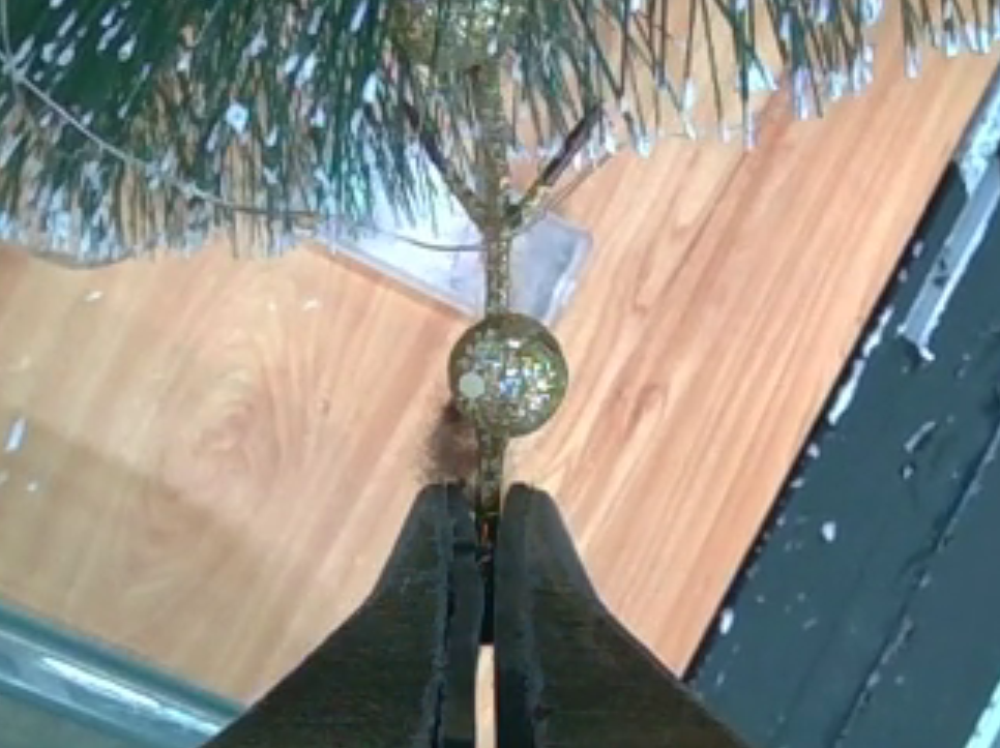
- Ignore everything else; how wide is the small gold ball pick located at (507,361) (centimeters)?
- Something like 1.1 centimeters.
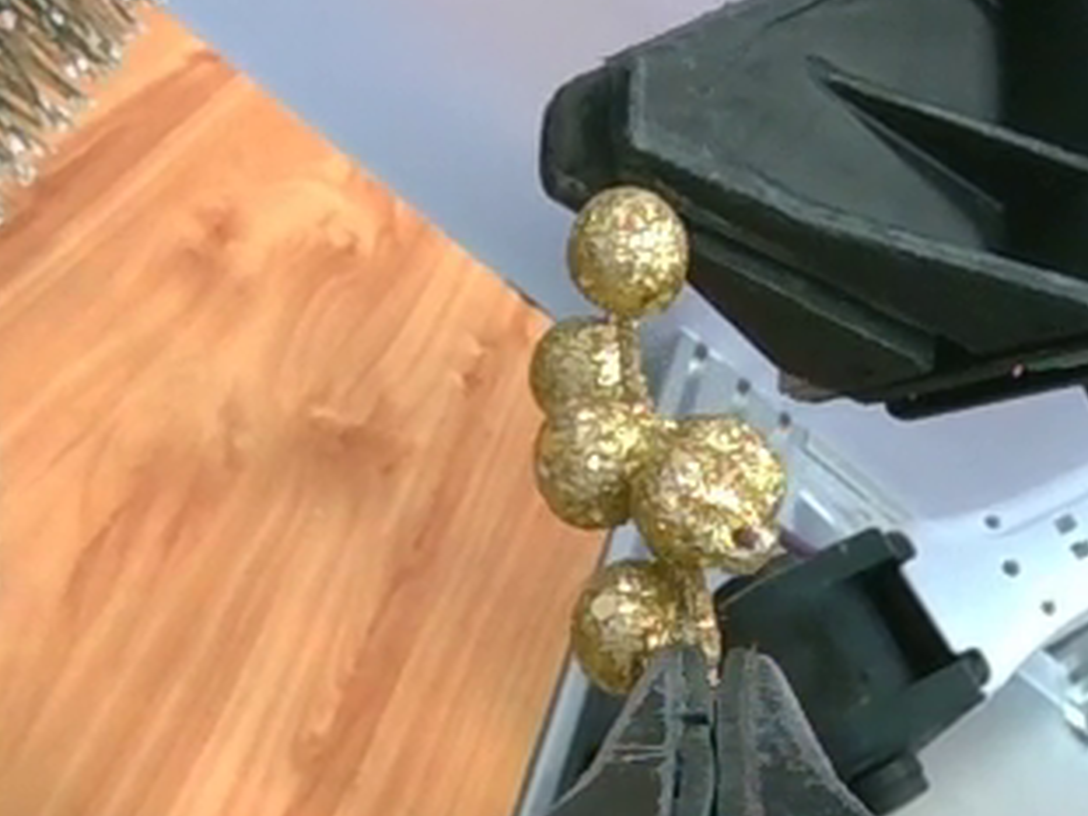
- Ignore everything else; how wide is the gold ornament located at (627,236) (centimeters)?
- Something like 1.2 centimeters.
